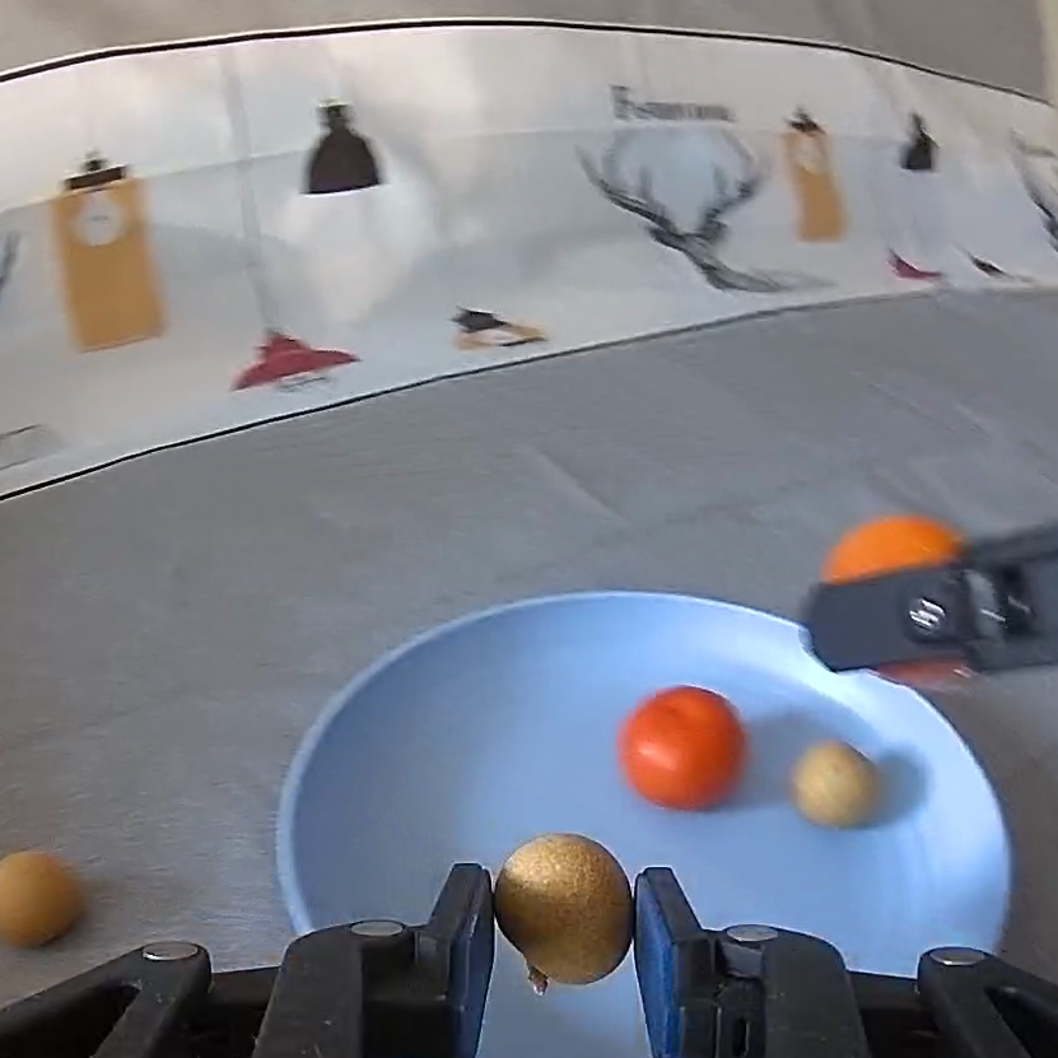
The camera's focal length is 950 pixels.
Who's closer to the camera, the light blue plate at pixel (392,755) or the small golden-brown fruit at pixel (567,923)?
It's the small golden-brown fruit.
Teleop here, how wide is the small tan fruit at pixel (834,783) so I can set the jaws?
My estimate is 2.7 centimeters.
From this vantage point, how far off is the orange fruit at pixel (681,745)?
27.0 centimeters from the camera.
